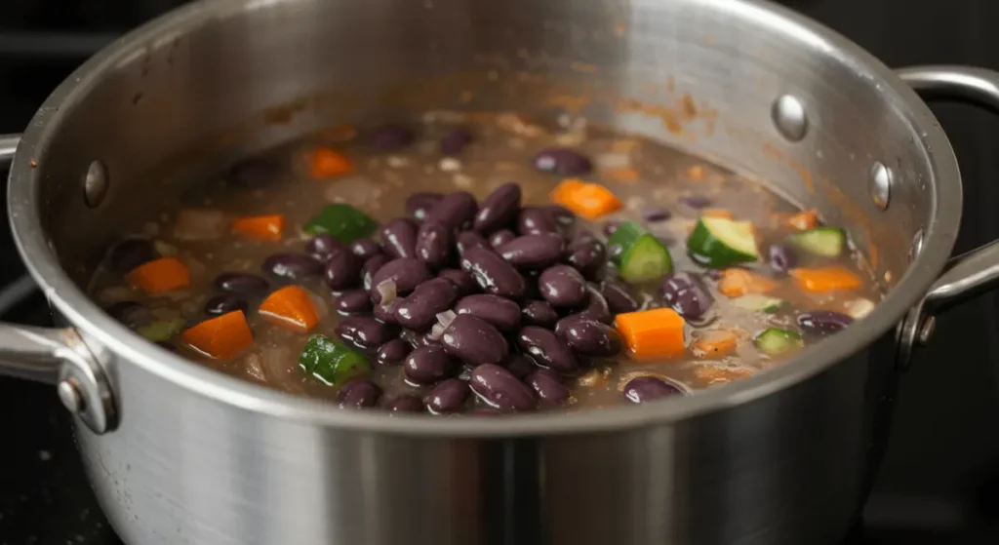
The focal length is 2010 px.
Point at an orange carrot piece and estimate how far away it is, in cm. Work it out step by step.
Location: (219, 335)
Edges: (182, 340), (250, 331)
Size in the image = √((250 − 182)² + (340 − 331)²) = 69 px
Real size ≈ 1.7 cm
Distance = focal length × real size ÷ size in the image = 2010 × 1.7 ÷ 69 = 49.5 cm
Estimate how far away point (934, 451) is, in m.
0.509
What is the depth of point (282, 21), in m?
0.573
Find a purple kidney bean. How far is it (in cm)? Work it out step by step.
Location: (533, 251)
Edges: (497, 253), (563, 247)
Size in the image = √((563 − 497)² + (253 − 247)²) = 66 px
Real size ≈ 1.7 cm
Distance = focal length × real size ÷ size in the image = 2010 × 1.7 ÷ 66 = 51.8 cm
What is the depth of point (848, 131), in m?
0.547
